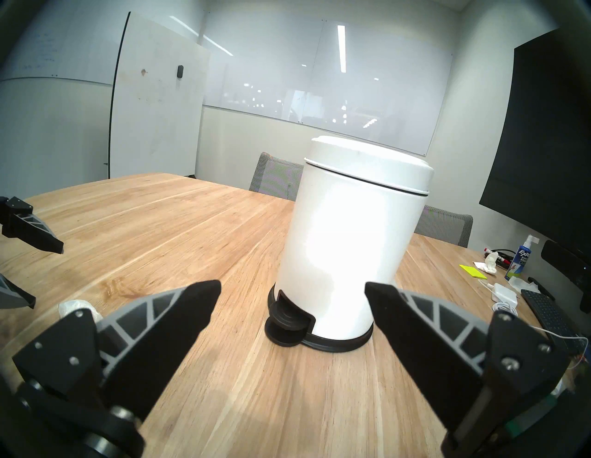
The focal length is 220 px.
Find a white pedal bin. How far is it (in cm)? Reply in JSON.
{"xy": [355, 243], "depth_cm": 24.9}
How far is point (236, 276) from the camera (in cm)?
41.4
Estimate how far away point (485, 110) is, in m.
1.38
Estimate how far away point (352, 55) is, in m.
2.26
